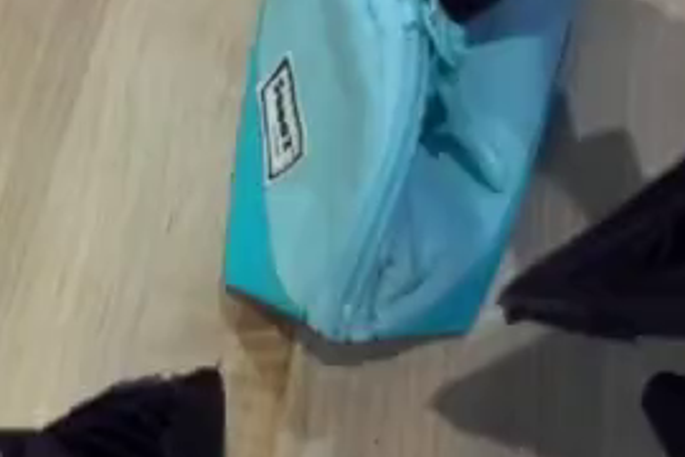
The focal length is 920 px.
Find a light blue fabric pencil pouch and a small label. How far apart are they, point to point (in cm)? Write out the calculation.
Light blue fabric pencil pouch: at (397, 107), depth ≈ 21.4 cm
Small label: at (277, 95), depth ≈ 24.8 cm
Offset across the image ≈ 2.8 cm
Depth offset = 24.8 - 21.4 = 3.4 cm
Straight-line distance = √(offset across the image² + depth offset²) = √(2.8² + 3.4²) = 4.4 cm
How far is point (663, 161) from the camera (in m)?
0.295
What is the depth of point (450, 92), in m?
0.221
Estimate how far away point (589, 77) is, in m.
0.309
